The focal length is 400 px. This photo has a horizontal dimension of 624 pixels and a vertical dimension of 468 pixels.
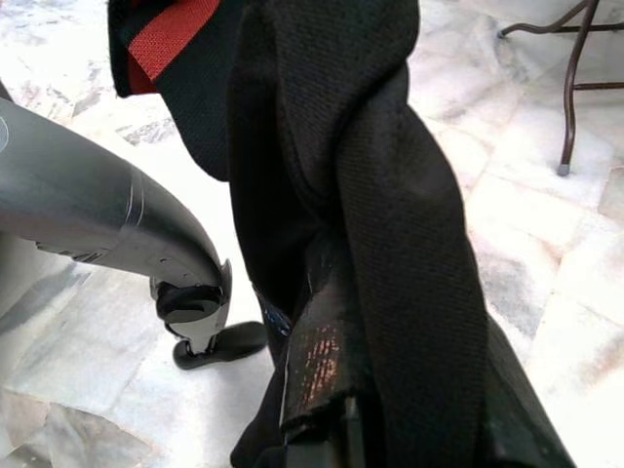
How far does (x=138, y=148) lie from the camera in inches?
41.56

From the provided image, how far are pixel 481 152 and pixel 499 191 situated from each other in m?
0.134

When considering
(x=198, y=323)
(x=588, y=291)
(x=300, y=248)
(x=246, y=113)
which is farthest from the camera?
(x=588, y=291)

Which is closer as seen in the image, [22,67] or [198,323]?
[198,323]

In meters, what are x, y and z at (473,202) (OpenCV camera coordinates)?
(0.398, -0.067, 0.988)

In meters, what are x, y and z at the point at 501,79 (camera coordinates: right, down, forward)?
(0.583, -0.467, 1.228)

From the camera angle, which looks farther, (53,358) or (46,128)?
(53,358)

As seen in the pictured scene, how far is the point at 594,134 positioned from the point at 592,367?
66.5 centimetres

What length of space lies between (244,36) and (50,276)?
97.2cm

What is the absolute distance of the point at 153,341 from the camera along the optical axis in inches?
30.21

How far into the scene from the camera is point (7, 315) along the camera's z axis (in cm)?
80.6

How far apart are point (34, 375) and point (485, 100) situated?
51.49 inches

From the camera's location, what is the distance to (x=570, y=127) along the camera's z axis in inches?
39.06

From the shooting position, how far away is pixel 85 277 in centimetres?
84.3

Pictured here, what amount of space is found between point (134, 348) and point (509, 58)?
1.364 metres

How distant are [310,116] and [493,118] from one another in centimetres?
123.7

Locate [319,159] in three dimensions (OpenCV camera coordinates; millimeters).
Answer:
(1, -11, 61)

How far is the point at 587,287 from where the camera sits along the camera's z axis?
2.833ft

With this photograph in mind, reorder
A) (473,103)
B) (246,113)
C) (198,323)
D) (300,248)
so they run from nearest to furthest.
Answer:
1. (246,113)
2. (300,248)
3. (198,323)
4. (473,103)

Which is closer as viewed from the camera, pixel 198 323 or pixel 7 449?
pixel 198 323

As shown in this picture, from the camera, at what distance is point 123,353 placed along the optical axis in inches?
29.85

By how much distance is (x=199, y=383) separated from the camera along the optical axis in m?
0.728

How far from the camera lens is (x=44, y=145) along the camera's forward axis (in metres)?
0.265
